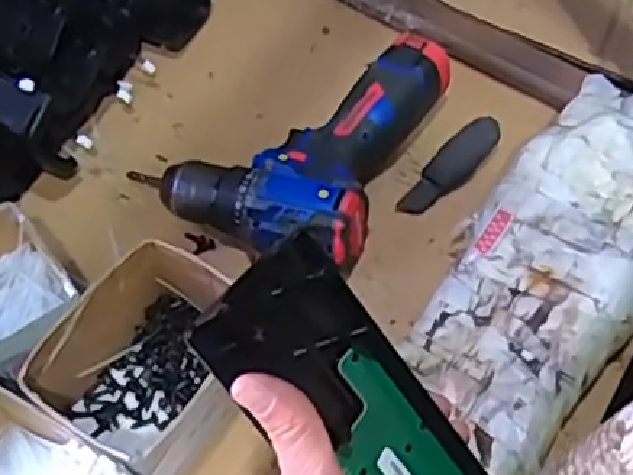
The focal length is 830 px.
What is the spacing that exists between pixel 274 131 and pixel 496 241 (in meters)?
0.21

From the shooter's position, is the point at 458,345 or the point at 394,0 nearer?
the point at 458,345

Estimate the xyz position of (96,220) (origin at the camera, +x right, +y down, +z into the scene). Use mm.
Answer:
(-161, -12, 615)

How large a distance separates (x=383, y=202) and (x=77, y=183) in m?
0.23

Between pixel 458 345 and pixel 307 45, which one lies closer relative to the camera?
pixel 458 345

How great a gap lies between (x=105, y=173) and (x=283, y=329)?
331 mm

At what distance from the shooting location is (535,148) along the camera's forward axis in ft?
1.93

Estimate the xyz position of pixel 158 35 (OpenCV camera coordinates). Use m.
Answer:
(-0.133, -0.170, 0.703)

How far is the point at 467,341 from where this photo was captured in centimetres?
50.4

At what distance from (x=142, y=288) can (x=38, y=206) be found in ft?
0.49

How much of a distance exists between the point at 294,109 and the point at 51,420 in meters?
0.33

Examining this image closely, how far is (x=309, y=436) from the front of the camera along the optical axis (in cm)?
30.2

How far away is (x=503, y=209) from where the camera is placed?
562mm

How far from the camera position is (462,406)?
473 mm

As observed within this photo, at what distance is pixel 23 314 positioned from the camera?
0.51 meters

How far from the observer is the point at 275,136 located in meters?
0.66

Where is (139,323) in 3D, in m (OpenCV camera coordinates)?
(-0.115, 0.056, 0.546)

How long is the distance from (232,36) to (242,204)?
0.23 metres

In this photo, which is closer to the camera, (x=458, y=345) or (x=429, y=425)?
(x=429, y=425)

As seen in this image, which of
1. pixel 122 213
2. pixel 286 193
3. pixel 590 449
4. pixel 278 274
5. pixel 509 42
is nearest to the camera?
pixel 590 449

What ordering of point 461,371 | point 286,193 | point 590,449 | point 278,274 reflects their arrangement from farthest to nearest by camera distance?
1. point 286,193
2. point 461,371
3. point 278,274
4. point 590,449

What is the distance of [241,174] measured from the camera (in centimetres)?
59.0

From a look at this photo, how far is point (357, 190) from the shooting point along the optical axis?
552 mm
